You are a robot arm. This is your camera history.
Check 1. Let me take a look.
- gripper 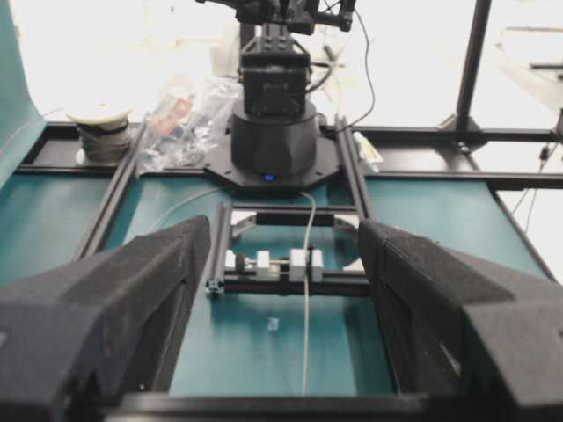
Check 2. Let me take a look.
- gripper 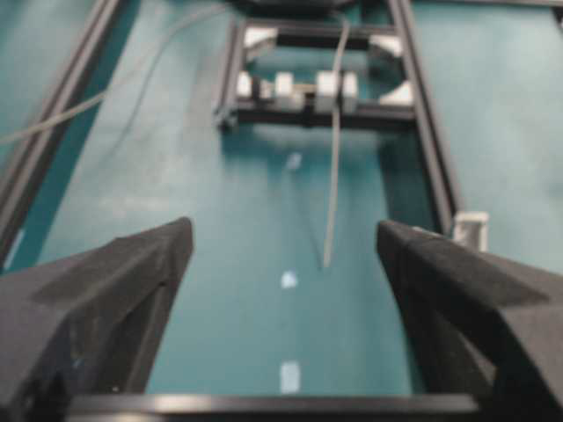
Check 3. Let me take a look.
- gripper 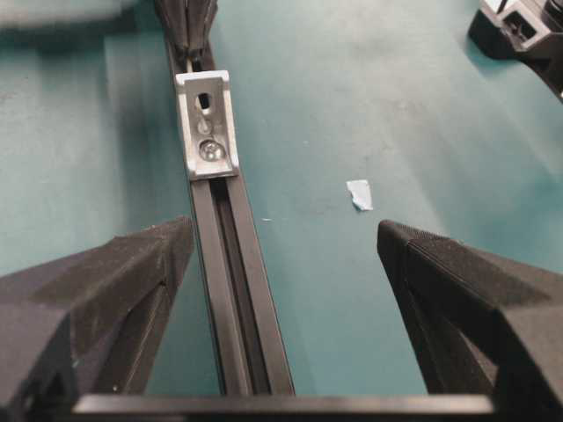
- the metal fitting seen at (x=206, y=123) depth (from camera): 0.212 metres
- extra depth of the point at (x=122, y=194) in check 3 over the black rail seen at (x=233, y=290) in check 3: 0.063 metres
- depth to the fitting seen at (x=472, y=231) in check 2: 0.347 metres
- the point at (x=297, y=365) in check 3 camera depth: 0.203 metres
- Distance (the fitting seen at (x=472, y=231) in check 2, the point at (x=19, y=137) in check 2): 0.337 metres
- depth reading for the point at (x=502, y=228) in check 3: 0.254 metres
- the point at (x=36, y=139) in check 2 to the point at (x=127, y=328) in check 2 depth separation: 0.301 metres
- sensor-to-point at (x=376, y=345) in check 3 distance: 0.210 metres
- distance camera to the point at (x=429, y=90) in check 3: 0.313 metres
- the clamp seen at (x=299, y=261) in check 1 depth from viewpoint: 0.548 metres
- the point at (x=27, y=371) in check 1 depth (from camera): 0.090 metres
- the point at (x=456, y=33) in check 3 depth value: 0.353 metres
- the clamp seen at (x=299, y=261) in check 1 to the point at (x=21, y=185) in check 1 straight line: 0.442 metres
